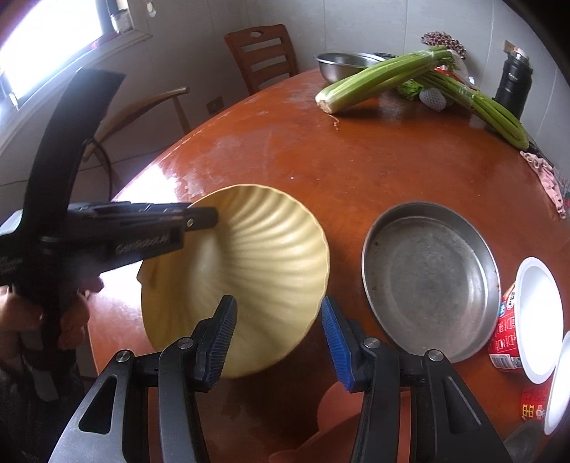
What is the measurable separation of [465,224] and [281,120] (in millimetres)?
286

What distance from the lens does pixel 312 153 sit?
24.9 centimetres

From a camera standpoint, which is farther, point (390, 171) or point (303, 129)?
point (303, 129)

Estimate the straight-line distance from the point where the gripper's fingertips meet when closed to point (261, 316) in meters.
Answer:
0.02

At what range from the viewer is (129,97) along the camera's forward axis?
0.59 m

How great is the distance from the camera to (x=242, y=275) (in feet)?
0.53

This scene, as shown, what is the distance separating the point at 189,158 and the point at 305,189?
0.17 m

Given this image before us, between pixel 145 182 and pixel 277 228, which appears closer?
pixel 277 228

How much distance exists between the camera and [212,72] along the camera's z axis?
2.845 feet

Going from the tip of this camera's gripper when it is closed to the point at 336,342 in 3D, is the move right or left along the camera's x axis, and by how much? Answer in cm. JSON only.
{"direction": "right", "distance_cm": 2.3}

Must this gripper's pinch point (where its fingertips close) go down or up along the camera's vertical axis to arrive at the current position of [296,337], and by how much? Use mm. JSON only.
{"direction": "down", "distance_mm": 19}

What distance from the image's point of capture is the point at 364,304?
0.498 ft

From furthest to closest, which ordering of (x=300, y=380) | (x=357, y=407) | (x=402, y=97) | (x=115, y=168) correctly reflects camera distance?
(x=115, y=168) > (x=402, y=97) > (x=300, y=380) > (x=357, y=407)

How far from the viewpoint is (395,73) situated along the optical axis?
0.25 m

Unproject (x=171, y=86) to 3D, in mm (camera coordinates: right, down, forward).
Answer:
(-509, -730, 732)

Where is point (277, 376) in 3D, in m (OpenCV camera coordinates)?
(-0.002, 0.091, 0.130)

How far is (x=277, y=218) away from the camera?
16.7 cm

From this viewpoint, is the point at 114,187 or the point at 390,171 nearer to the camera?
the point at 390,171

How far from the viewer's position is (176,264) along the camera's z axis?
165 mm

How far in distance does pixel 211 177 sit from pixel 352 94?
241 millimetres

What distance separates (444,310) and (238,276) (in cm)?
16.9

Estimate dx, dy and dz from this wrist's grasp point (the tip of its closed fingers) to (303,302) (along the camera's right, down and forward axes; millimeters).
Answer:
(13, 0, 4)

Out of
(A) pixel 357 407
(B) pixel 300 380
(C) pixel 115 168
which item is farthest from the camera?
(C) pixel 115 168

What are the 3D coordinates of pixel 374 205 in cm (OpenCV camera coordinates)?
(9.1, -3.8, 19.9)

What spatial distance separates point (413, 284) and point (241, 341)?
0.455 ft

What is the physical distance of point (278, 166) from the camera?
0.24 meters

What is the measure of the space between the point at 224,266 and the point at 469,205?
0.28 metres
